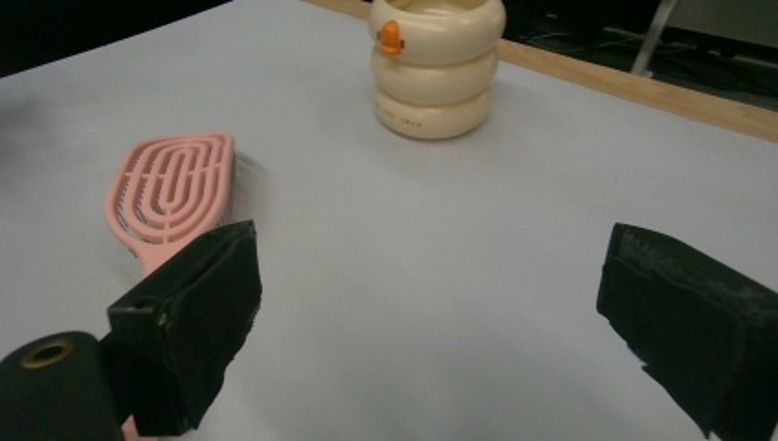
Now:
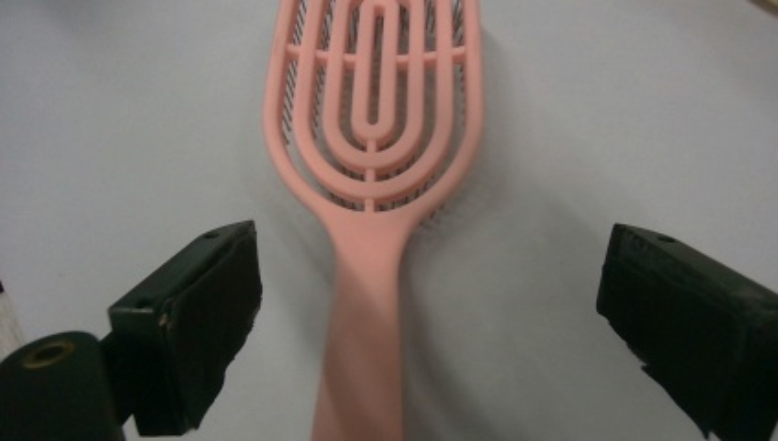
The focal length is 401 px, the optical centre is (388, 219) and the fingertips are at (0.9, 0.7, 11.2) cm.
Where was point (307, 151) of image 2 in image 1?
[130, 219]
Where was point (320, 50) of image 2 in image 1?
[144, 174]
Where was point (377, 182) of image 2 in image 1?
[170, 228]
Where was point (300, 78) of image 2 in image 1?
[130, 187]
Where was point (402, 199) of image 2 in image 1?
[183, 234]
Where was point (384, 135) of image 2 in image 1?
[176, 206]
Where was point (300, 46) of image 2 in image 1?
[132, 173]
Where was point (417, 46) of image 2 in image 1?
[198, 166]
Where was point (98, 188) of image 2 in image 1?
out of view
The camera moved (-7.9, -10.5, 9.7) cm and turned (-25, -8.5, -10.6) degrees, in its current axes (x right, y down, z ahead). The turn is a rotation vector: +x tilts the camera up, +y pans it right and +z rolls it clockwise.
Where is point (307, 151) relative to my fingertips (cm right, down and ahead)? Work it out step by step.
In image 1: (130, 219)
Lens distortion: small
Without the rotation = (130, 219) rotated by (25, 8.5, 10.6) degrees = (203, -6)
Disparity in y = -6 − 151 = -157 px
Pixels from centre = -6 − 219 = -225 px
Depth = (focal length × move down − pixels from centre × move ahead) ÷ disparity = (401 × (-10.5) − (-225) × 9.7) ÷ (-157) = (-4210.5 − (-2182.5)) ÷ (-157) = -2028 ÷ (-157) = 12.9 cm
Right of the camera = (x − centre x) × depth ÷ focal length = (307 − 388) × 12.9 ÷ 401 = -2.6 cm
Down from the camera = (y − centre y) × depth ÷ focal length = (151 − 219) × 12.9 ÷ 401 = -2.2 cm
From the fingertips = (right, down, depth) − fingertips = (-2.6, -2.2, 12.9) − (0.9, 0.7, 11.2) = (-3.5, -2.9, 1.7) cm
If I closed now, would that point be between the fingertips? no
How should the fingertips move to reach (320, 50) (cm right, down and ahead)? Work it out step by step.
In image 1: (144, 174)
Lens distortion: small
Without the rotation = (144, 174) rotated by (25, 8.5, 10.6) degrees = (215, -60)
Disparity in y = -60 − 50 = -110 px
Pixels from centre = -60 − 219 = -279 px
Depth = (focal length × move down − pixels from centre × move ahead) ÷ disparity = (401 × (-10.5) − (-279) × 9.7) ÷ (-110) = (-4210.5 − (-2706.3)) ÷ (-110) = -1504.2 ÷ (-110) = 13.7 cm
Right of the camera = (x − centre x) × depth ÷ focal length = (320 − 388) × 13.7 ÷ 401 = -2.3 cm
Down from the camera = (y − centre y) × depth ÷ focal length = (50 − 219) × 13.7 ÷ 401 = -5.8 cm
From the fingertips = (right, down, depth) − fingertips = (-2.3, -5.8, 13.7) − (0.9, 0.7, 11.2) = (-3.2, -6.5, 2.5) cm
If I closed now, would that point be between the fingertips? no
